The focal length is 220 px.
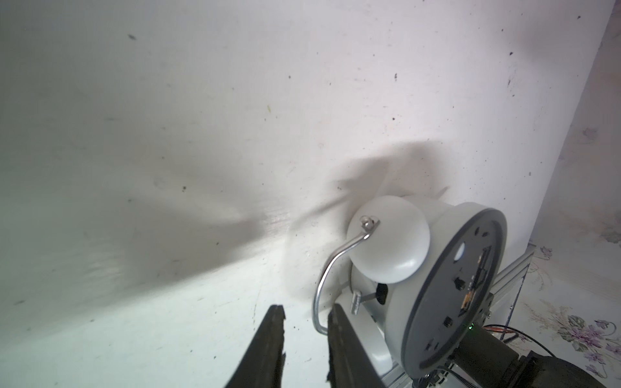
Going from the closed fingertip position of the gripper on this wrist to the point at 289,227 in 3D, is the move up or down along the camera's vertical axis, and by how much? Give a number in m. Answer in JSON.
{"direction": "up", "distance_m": 0.031}

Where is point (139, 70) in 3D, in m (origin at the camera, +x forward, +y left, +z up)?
(0.075, 0.057, 0.039)

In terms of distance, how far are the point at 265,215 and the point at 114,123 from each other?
2.72 inches

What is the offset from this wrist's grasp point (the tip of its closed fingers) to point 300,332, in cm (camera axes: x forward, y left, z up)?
(6.3, 0.5, -4.6)

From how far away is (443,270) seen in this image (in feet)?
0.400

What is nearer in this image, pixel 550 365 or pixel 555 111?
pixel 550 365

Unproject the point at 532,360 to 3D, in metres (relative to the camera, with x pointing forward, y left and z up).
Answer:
(0.267, -0.278, -0.195)

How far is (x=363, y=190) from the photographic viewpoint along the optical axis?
0.478 feet

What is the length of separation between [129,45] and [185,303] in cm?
10.3

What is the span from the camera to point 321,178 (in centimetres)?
12.6

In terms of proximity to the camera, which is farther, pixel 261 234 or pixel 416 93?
pixel 416 93

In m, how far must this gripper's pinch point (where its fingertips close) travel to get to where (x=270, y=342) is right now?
0.027

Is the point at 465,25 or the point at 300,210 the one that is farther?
the point at 465,25

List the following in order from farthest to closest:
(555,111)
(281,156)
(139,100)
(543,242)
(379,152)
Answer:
(543,242)
(555,111)
(379,152)
(281,156)
(139,100)

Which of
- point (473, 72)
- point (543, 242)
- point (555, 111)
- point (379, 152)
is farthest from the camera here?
point (543, 242)

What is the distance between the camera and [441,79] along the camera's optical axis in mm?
155

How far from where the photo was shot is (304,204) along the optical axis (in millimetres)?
125

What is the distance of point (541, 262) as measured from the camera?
48.9 centimetres

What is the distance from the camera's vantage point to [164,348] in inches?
4.26

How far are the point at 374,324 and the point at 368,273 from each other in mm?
33

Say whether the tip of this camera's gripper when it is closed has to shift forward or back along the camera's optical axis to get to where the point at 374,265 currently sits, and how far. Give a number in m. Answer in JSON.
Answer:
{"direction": "forward", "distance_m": 0.027}

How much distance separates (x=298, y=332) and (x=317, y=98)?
0.482 ft

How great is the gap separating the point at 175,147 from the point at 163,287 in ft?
0.201

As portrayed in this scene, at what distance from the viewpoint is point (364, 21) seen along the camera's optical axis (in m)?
0.111

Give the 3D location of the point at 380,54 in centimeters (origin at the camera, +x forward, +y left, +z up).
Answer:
(12.2, -4.1, 7.2)

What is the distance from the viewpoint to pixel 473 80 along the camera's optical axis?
0.176m

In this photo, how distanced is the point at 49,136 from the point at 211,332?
0.107m
